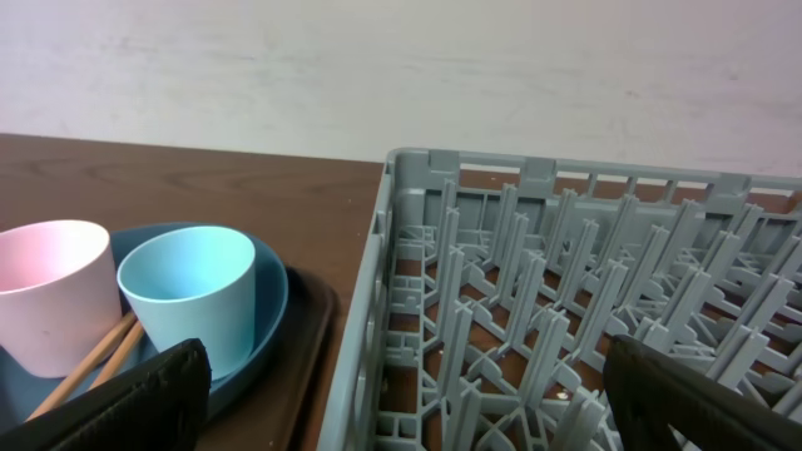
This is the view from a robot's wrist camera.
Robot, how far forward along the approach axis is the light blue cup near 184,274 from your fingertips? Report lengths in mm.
Approximately 166 millimetres.
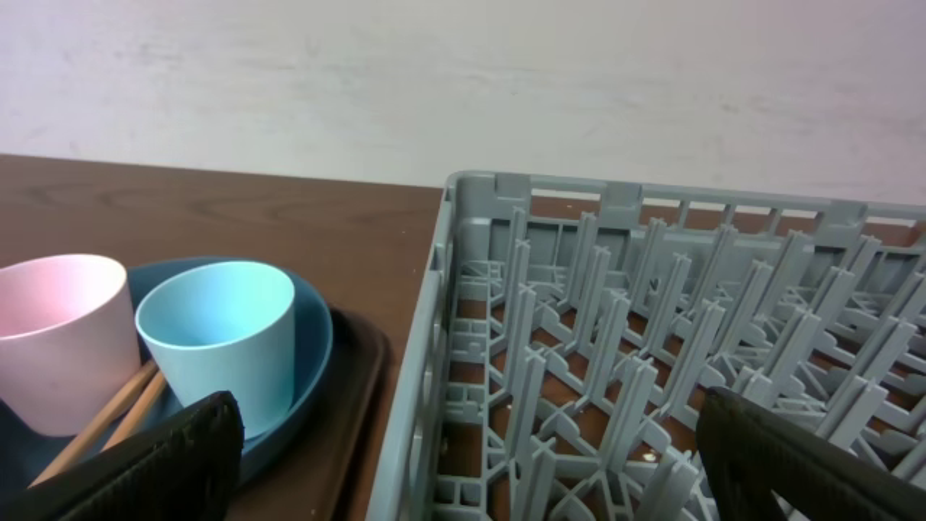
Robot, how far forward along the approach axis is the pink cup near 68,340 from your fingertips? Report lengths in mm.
Approximately 117 millimetres.
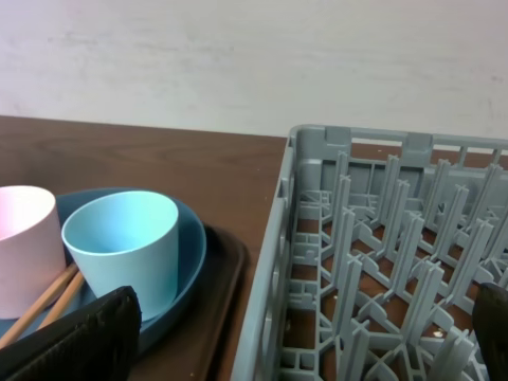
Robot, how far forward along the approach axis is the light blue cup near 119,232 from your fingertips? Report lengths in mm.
Approximately 166 millimetres.
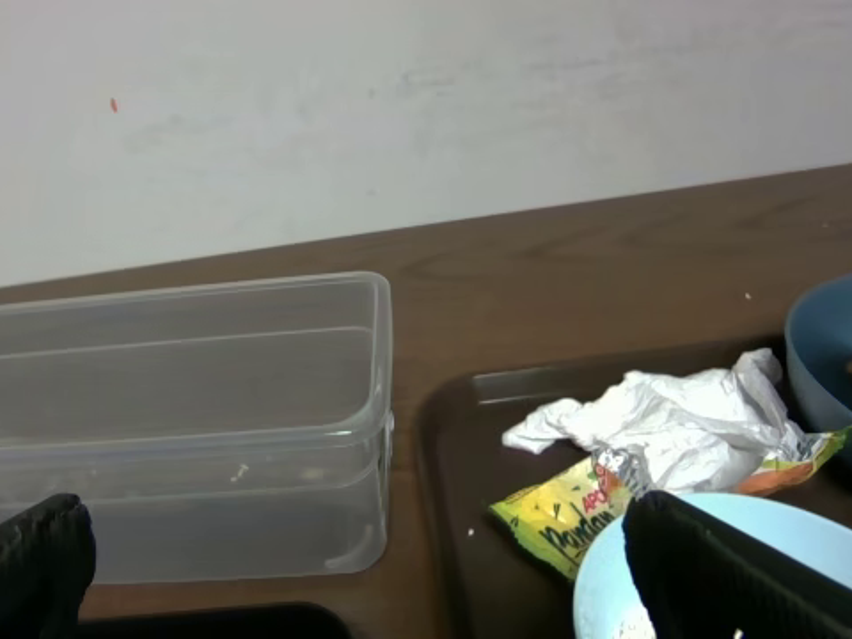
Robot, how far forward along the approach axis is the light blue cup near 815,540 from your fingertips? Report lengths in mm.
Approximately 76 millimetres.
